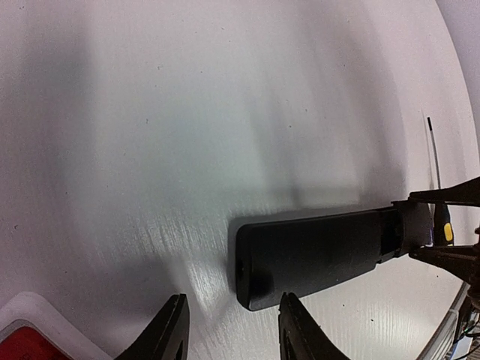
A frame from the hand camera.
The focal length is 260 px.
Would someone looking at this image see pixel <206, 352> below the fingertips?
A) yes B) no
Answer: A
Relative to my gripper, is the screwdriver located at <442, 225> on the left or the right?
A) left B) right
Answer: B
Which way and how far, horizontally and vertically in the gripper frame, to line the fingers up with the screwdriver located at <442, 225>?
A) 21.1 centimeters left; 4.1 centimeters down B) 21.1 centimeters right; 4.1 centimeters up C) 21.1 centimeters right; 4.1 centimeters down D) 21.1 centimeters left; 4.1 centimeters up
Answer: C
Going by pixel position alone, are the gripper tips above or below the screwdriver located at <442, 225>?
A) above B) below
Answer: B
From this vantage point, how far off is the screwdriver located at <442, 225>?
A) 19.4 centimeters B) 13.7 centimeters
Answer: A
